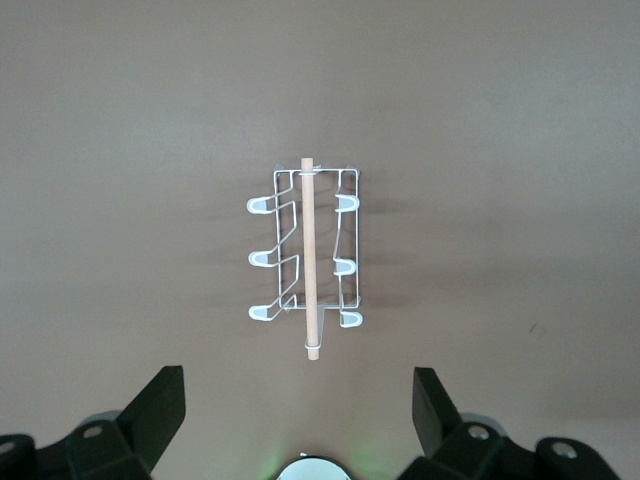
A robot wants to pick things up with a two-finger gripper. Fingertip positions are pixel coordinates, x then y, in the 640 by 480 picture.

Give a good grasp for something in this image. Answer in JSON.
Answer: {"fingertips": [[298, 259], [324, 258]]}

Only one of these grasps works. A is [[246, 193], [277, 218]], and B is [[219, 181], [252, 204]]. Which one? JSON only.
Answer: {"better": "A", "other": "finger_hits_object"}

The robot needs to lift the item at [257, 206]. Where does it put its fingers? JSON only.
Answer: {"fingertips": [[262, 187], [263, 218]]}

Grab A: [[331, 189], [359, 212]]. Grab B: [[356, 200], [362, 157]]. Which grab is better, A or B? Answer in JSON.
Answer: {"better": "A", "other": "finger_hits_object"}

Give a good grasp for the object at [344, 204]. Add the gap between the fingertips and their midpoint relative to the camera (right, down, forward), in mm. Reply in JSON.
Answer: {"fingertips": [[347, 184], [347, 217]], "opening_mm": 41, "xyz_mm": [31, -56, 502]}

